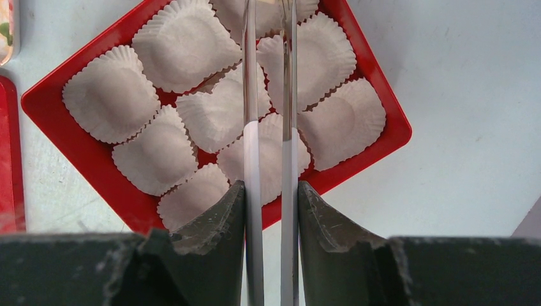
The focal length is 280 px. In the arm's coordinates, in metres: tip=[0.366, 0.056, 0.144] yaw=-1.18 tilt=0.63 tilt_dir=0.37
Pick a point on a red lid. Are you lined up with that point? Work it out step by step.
Red lid: at (12, 197)
Where the gripper would land, going straight down: (270, 141)
Gap right in the picture ~ -0.278 m
Gap up in the picture ~ -0.063 m
Picture right, in the arm's axes = (cos(yaw), sin(yaw)) = (cos(-1.18), sin(-1.18)) = (0.381, -0.925)
Picture up, in the arm's axes = (-sin(yaw), cos(yaw)) = (0.925, 0.381)
Move = gap right * picture right + gap up * picture up = -0.278 * (0.381, -0.925) + (-0.063) * (0.925, 0.381) = (-0.164, 0.233) m
New position = tip + move = (0.366, 0.056) + (-0.164, 0.233) = (0.202, 0.289) m
Length of the move = sqrt((-0.164)**2 + 0.233**2) = 0.285 m
Lined up (within 0.02 m)? 0.285 >= 0.02, so no
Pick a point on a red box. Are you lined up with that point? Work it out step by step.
Red box: at (85, 151)
Where the gripper would land, going straight down: (270, 141)
Gap right in the picture ~ -0.163 m
Gap up in the picture ~ -0.003 m
Picture right, in the arm's axes = (cos(yaw), sin(yaw)) = (cos(-1.18), sin(-1.18)) = (0.381, -0.925)
Picture up, in the arm's axes = (-sin(yaw), cos(yaw)) = (0.925, 0.381)
Move = gap right * picture right + gap up * picture up = -0.163 * (0.381, -0.925) + (-0.003) * (0.925, 0.381) = (-0.065, 0.150) m
New position = tip + move = (0.366, 0.056) + (-0.065, 0.150) = (0.301, 0.206) m
Length of the move = sqrt((-0.065)**2 + 0.150**2) = 0.163 m
Lined up (within 0.02 m)? 0.163 >= 0.02, so no
